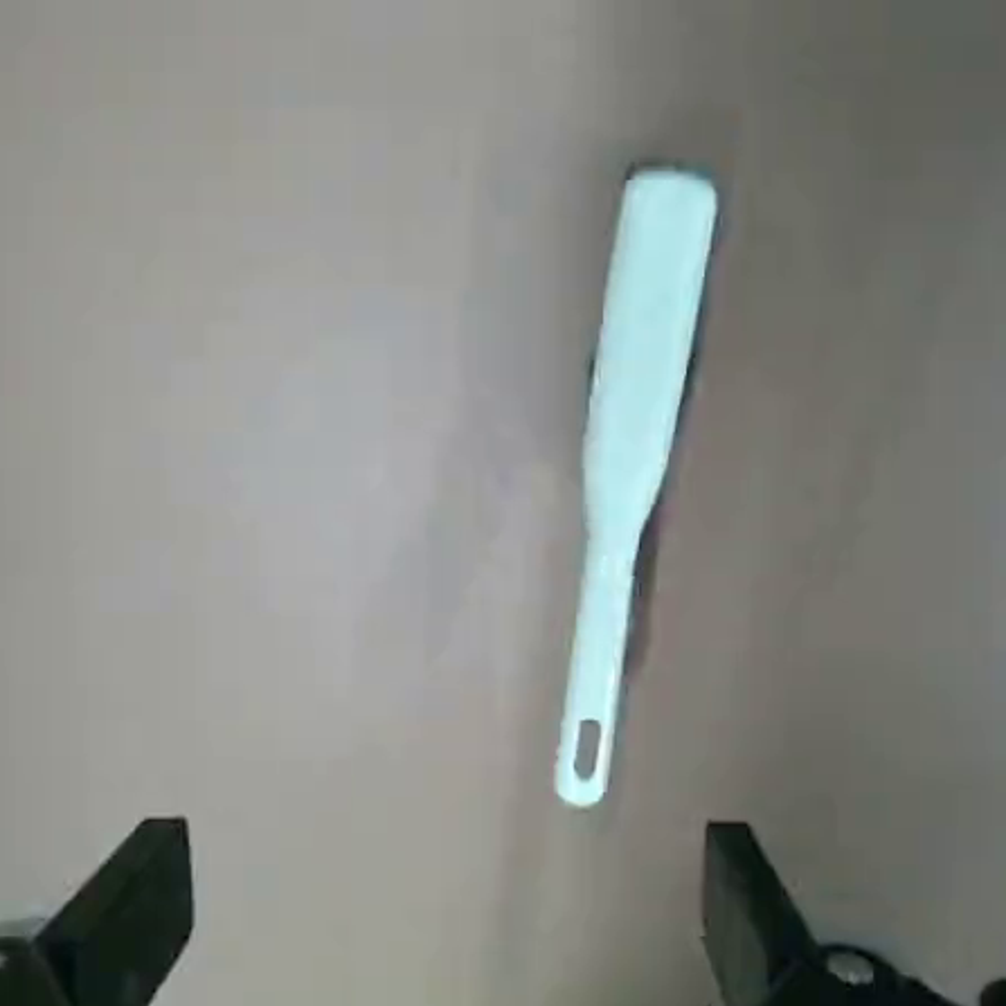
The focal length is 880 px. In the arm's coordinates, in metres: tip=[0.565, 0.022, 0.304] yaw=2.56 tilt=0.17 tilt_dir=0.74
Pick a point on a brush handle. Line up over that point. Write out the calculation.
Brush handle: at (602, 624)
Going straight down, the gripper lands at: (518, 478)
Gap right in the picture ≈ 0.041 m
Gap up in the picture ≈ -0.058 m
Picture right, in the arm's axes = (cos(yaw), sin(yaw)) = (cos(2.56), sin(2.56)) = (-0.836, 0.549)
Picture up, in the arm's axes = (-sin(yaw), cos(yaw)) = (-0.549, -0.836)
Move = gap right × picture right + gap up × picture up = 0.041 × (-0.836, 0.549) + (-0.058) × (-0.549, -0.836) = (-0.002, 0.071) m
New position = tip + move = (0.565, 0.022) + (-0.002, 0.071) = (0.563, 0.093) m
Distance to move = √((-0.002)² + 0.071²) = 0.071 m
Lined up already (within 0.02 m)? 0.071 ≥ 0.02, so no
